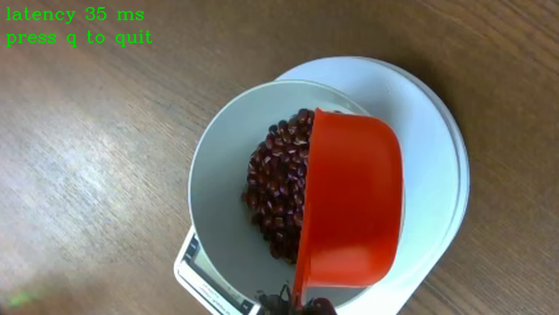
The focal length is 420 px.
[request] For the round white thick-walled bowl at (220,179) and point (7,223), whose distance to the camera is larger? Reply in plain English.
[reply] Point (7,223) is farther.
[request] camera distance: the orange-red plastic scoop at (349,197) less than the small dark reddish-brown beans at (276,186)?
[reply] Yes.
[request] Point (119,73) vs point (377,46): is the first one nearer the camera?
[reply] No.
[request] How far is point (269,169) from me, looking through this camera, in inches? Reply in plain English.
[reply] The camera is 10.2 inches from point (269,169).
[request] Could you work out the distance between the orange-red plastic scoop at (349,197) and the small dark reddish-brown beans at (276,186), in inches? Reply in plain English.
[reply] That's roughly 5.1 inches.
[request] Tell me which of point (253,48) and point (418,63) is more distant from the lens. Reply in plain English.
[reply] Farther: point (253,48)
